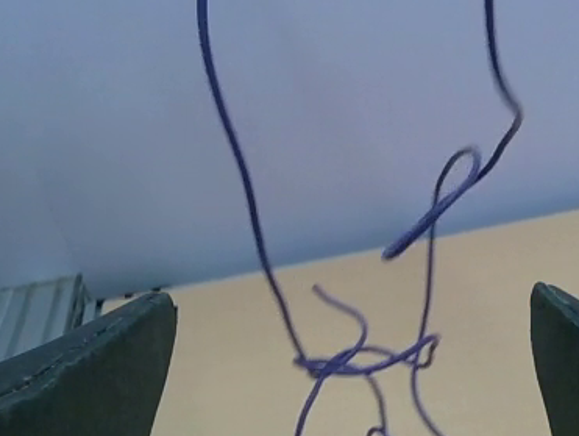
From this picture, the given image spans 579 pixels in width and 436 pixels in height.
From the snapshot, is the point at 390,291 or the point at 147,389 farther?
the point at 390,291

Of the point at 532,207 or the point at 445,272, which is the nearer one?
the point at 445,272

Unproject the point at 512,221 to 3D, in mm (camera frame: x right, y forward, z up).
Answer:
(285, 759, -4)

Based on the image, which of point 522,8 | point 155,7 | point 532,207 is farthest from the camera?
point 532,207

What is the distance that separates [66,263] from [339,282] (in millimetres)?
294

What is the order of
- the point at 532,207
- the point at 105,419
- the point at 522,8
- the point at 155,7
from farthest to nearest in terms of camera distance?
the point at 532,207 > the point at 522,8 > the point at 155,7 > the point at 105,419

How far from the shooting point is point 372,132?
0.677 meters

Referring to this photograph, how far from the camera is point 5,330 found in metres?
0.639

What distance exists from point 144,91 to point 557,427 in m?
0.563

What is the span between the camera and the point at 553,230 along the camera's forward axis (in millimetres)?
676

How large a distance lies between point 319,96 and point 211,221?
0.592ft

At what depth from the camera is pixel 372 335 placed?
561 millimetres

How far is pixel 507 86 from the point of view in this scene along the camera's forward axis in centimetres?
67.8

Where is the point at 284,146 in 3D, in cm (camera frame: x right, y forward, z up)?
(-0.3, 66.9, 7.7)

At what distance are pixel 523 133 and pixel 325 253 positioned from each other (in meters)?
0.276

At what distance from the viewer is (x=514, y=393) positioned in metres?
0.473

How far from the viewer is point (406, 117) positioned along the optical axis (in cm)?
67.6

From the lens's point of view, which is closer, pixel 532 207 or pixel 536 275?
pixel 536 275

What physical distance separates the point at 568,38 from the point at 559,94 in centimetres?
6.5

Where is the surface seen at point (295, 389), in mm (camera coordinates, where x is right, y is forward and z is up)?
(6, 514, -142)

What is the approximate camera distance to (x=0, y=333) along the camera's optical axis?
0.635 m

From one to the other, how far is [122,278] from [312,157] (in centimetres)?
25.1

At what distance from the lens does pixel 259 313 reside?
0.614m
